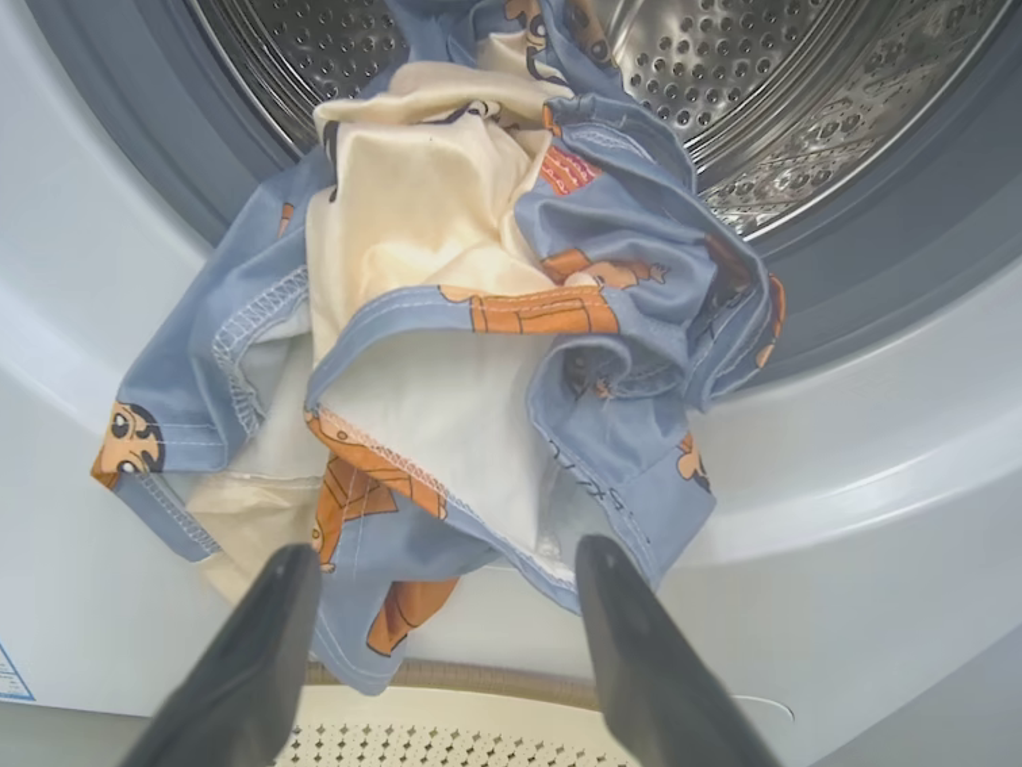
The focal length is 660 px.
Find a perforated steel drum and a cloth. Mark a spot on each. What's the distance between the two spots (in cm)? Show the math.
Perforated steel drum: pixel (787, 60), depth: about 47.5 cm
Cloth: pixel (475, 303), depth: about 16.8 cm
Gap across the image: about 34.1 cm
Depth gap = 47.5 - 16.8 = 30.7 cm
Distance = sqrt(gap across the image^2 + depth gap^2) = sqrt(34.1^2 + 30.7^2) = 45.9 cm
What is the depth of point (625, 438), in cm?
20.8
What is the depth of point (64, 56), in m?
0.164
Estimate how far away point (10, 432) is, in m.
0.234
